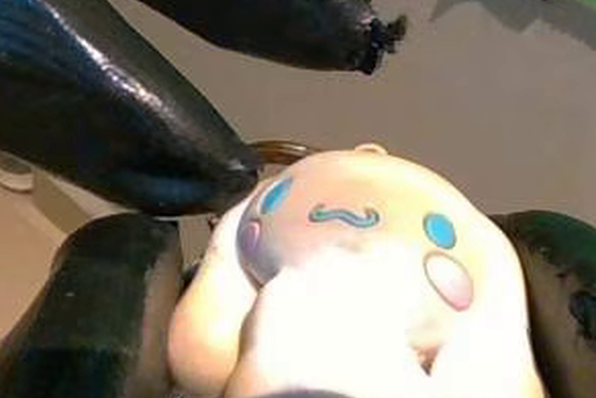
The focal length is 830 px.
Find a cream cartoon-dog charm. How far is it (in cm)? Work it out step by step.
Pixel: (352, 307)
Edge pixels: (178, 389), (524, 293)
Size in pixels = sqrt((524 - 178)^2 + (389 - 293)^2) = 359 px
Physical size: about 3.6 cm
Distance from the camera = focal length * physical size / size in pixels = 830 * 3.6 / 359 = 8.3 cm
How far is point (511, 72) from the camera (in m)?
0.485
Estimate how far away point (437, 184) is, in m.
0.093
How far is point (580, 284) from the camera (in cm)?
7.6
